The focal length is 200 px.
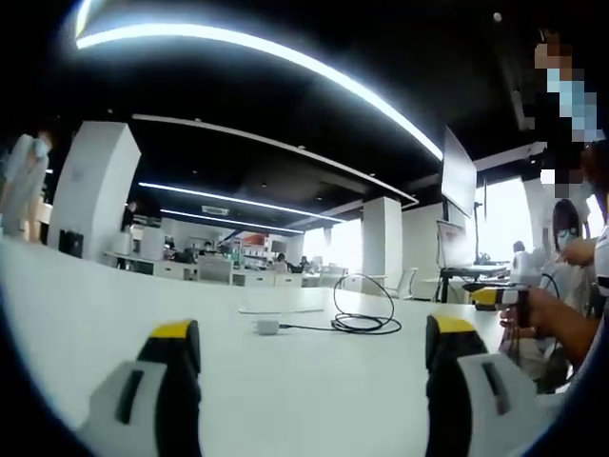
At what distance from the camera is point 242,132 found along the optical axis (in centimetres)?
264.1

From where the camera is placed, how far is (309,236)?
7.072 metres

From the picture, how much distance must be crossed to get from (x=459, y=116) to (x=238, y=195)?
566.7cm

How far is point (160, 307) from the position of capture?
41.2 cm

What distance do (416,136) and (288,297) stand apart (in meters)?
2.700

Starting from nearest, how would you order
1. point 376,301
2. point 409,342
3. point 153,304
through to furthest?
point 409,342
point 153,304
point 376,301

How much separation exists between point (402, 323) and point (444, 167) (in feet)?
2.273

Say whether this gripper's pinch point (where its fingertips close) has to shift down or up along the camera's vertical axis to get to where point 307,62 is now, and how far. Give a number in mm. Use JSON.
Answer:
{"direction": "up", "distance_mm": 1607}

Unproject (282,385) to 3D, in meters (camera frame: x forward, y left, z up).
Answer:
(0.206, 0.036, -0.206)

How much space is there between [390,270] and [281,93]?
15.078 feet

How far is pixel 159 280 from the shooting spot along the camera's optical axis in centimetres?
81.3

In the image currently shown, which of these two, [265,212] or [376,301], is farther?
[265,212]

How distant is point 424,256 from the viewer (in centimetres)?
553.1

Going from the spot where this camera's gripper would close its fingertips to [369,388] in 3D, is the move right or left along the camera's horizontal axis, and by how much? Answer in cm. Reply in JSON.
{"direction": "right", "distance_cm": 8.3}

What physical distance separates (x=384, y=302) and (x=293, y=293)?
0.481 metres

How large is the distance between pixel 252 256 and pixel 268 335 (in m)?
6.470

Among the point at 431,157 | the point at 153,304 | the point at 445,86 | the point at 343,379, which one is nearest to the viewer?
the point at 343,379

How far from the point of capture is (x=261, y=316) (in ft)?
1.766

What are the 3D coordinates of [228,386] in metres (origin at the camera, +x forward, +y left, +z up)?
(0.181, 0.102, -0.198)

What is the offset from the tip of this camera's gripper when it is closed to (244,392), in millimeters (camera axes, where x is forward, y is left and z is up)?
(49, 77, -147)

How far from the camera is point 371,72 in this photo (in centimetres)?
182.6

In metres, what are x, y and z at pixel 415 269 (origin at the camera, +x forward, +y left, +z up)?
(3.107, -1.855, -0.699)

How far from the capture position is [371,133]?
10.101ft

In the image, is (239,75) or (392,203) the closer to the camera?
(239,75)

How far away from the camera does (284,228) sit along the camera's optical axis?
7.009 meters

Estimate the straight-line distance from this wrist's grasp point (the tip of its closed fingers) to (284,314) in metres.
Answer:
0.521
